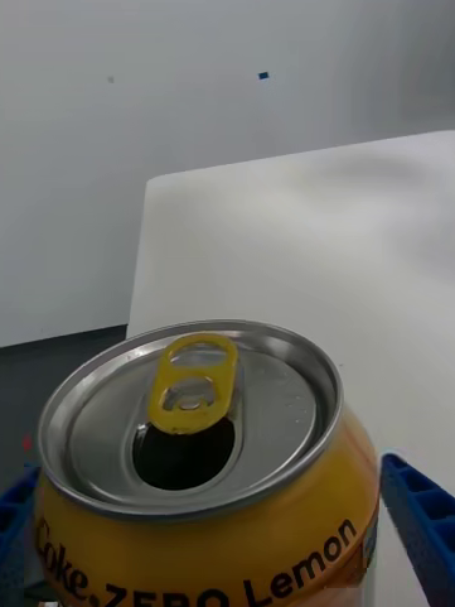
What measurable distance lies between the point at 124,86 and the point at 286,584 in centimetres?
182.8

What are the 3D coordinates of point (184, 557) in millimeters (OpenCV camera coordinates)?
(-6, 35, 67)

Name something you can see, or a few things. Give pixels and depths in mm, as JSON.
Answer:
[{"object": "can", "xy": [208, 515], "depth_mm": 67}]

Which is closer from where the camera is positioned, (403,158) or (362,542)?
(362,542)

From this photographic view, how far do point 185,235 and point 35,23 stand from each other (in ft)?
4.510

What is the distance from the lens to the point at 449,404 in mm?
262

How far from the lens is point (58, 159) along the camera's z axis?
1.752 meters

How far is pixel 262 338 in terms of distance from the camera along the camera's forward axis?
0.336 feet

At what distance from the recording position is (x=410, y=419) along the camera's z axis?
254 millimetres

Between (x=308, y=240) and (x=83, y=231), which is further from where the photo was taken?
(x=83, y=231)

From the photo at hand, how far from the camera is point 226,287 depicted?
0.442 metres

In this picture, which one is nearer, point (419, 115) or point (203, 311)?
point (203, 311)

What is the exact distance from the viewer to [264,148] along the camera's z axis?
183.5cm

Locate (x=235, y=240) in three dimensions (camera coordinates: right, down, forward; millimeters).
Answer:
(8, -70, 558)

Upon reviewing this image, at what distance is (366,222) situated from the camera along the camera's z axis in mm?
559

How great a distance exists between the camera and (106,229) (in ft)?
6.160

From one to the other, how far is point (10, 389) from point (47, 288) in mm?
420

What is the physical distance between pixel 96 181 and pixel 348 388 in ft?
5.523
